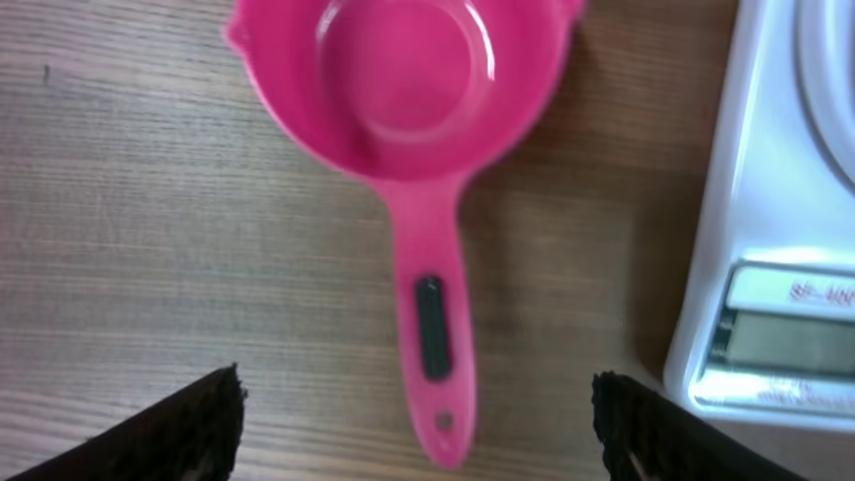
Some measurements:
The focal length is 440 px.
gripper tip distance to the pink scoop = 0.111 metres
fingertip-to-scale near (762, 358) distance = 0.133 metres
